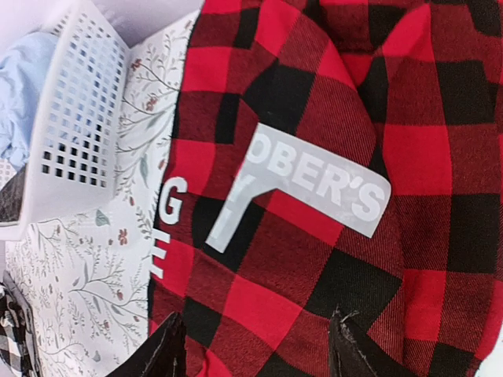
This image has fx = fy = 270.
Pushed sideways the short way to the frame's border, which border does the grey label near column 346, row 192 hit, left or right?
Right

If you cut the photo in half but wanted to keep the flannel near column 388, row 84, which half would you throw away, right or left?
Left

